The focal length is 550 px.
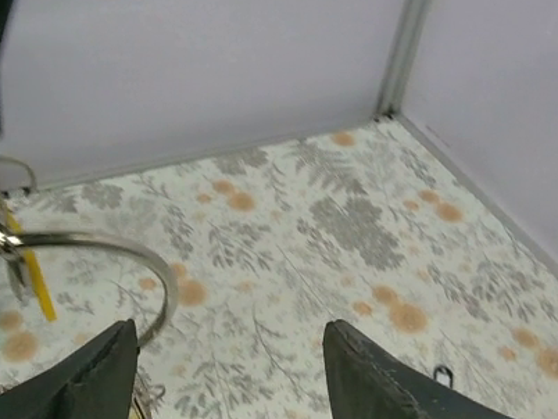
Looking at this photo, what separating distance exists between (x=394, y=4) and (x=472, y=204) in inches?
13.40

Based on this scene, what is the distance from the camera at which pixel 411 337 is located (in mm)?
641

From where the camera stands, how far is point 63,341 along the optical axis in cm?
57.5

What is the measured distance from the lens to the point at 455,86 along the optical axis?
894mm

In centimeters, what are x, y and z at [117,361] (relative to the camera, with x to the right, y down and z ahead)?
(-3.7, 3.5, 12.0)

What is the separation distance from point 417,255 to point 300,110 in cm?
35.3

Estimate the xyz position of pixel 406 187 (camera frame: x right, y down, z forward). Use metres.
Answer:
(0.191, -0.031, 0.851)

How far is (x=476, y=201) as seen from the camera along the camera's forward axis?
0.845 metres

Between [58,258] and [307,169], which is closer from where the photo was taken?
[58,258]

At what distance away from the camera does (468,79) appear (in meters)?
0.868

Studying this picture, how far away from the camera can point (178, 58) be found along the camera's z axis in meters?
0.797

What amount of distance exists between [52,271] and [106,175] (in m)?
0.199

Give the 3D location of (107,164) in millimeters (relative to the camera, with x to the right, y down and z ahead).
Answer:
(-265, -69, 830)

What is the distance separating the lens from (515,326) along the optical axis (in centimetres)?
67.5

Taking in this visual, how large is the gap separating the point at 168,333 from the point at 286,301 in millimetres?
149

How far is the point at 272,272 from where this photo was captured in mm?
691

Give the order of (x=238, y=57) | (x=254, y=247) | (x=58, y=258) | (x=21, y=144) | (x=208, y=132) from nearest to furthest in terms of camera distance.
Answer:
(x=58, y=258) → (x=254, y=247) → (x=21, y=144) → (x=238, y=57) → (x=208, y=132)

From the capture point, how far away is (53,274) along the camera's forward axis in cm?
64.3

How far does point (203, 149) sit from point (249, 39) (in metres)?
0.181

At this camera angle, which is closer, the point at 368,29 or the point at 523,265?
the point at 523,265

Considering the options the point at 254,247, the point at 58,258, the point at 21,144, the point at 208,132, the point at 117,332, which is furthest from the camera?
the point at 208,132

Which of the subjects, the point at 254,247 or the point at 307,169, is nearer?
the point at 254,247

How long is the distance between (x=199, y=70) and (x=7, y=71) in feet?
0.876
